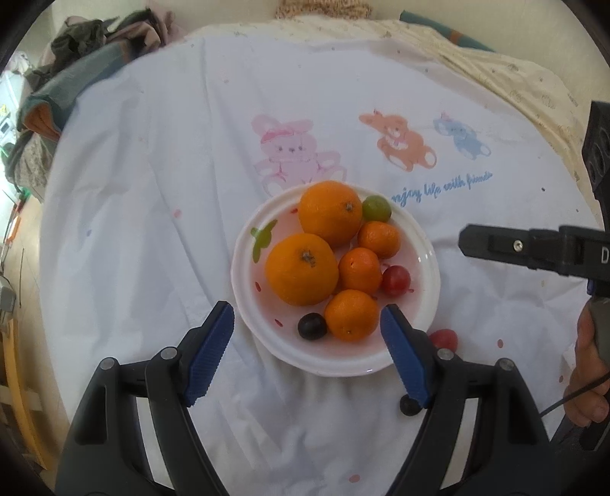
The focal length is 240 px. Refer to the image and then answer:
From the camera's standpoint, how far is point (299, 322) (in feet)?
0.618

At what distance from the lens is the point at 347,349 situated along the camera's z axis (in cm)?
18.6

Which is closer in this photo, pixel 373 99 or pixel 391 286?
pixel 391 286

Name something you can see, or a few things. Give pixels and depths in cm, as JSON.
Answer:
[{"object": "green fruit", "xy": [376, 208], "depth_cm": 22.8}, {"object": "dark grape", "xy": [312, 326], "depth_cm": 18.4}, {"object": "cloth", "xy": [153, 191], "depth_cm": 23.5}, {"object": "white plate", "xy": [430, 267], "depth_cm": 21.2}]

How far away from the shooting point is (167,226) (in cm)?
21.8

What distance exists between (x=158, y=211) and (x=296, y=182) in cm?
16.6

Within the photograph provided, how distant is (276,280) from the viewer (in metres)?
0.181

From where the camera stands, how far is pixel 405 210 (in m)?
0.241

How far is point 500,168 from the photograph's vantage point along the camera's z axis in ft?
1.017

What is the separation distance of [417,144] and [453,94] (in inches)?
14.02

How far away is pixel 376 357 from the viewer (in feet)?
0.561

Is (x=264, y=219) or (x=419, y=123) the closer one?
(x=264, y=219)

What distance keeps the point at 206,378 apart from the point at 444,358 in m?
0.089

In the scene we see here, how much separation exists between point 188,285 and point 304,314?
10.9 cm

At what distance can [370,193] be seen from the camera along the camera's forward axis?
25.1 cm

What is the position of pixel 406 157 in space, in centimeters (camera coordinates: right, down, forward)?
(14.5, -12.5, 30.1)

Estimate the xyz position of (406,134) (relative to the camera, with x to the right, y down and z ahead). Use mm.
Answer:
(163, -178, 326)

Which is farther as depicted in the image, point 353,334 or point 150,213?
point 150,213
